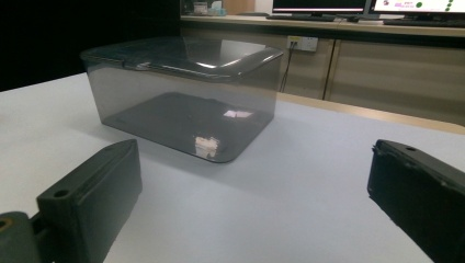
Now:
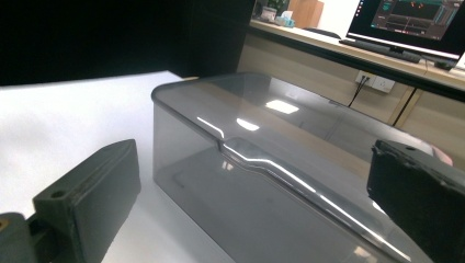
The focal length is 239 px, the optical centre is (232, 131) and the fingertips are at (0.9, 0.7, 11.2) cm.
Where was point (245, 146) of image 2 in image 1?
[137, 59]
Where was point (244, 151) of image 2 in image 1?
[136, 62]
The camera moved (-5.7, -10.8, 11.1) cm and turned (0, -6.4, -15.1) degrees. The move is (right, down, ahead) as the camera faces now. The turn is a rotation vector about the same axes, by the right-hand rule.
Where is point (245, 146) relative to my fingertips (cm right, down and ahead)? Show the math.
Match in image 1: (137, 59)
Lens distortion: small
With the camera's turn undone = (137, 59) rotated by (0, 6.4, 15.1) degrees = (187, 43)
Shift in y = 43 − 146 = -103 px
Pixels from centre = 43 − 131 = -88 px
Depth = (focal length × move down − pixels from centre × move ahead) / shift = (239 × (-10.8) − (-88) × 11.1) / (-103) = (-2581.2 − (-976.8)) / (-103) = -1604.4 / (-103) = 15.6 cm
Right of the camera = (x − centre x) × depth / focal length = (245 − 232) × 15.6 / 239 = 0.8 cm
Down from the camera = (y − centre y) × depth / focal length = (146 − 131) × 15.6 / 239 = 1.0 cm
Offset = (right, down, depth) − fingertips = (0.8, 1.0, 15.6) − (0.9, 0.7, 11.2) = (-0.1, 0.3, 4.4) cm
If I closed now, would that point be between the fingertips? no
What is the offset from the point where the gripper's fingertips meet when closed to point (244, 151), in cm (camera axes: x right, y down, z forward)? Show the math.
Match in image 1: (136, 62)
Lens distortion: small
With the camera's turn undone = (136, 62) rotated by (0, 6.4, 15.1) degrees = (186, 46)
Shift in y = 46 − 151 = -105 px
Pixels from centre = 46 − 131 = -85 px
Depth = (focal length × move down − pixels from centre × move ahead) / shift = (239 × (-10.8) − (-85) × 11.1) / (-105) = (-2581.2 − (-943.5)) / (-105) = -1637.7 / (-105) = 15.6 cm
Right of the camera = (x − centre x) × depth / focal length = (244 − 232) × 15.6 / 239 = 0.8 cm
Down from the camera = (y − centre y) × depth / focal length = (151 − 131) × 15.6 / 239 = 1.3 cm
Offset = (right, down, depth) − fingertips = (0.8, 1.3, 15.6) − (0.9, 0.7, 11.2) = (-0.1, 0.6, 4.4) cm
If I closed now, would that point be between the fingertips? no
